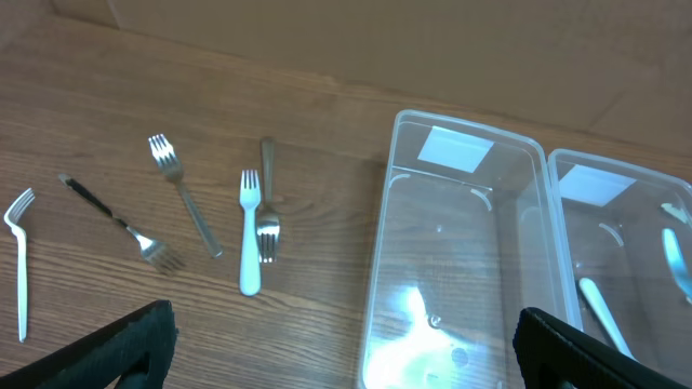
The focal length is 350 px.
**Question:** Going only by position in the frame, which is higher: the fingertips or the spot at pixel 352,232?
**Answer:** The spot at pixel 352,232 is higher in the frame.

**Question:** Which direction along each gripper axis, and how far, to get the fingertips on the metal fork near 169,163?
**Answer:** The TCP reaches the metal fork near 169,163 after a tool-frame translation of 22.8 centimeters to the left, 8.8 centimeters down and 34.8 centimeters forward.

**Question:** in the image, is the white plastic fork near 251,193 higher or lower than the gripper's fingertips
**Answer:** The white plastic fork near 251,193 is higher in the image.

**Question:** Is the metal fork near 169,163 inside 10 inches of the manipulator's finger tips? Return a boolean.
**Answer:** false

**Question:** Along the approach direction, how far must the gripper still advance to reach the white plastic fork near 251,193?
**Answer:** The white plastic fork near 251,193: 32.6 centimeters.

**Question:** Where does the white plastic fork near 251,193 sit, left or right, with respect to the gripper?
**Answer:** My answer: left.

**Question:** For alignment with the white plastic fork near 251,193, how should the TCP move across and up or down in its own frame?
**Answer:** Shift 12.0 centimeters to the left and 12.0 centimeters down.

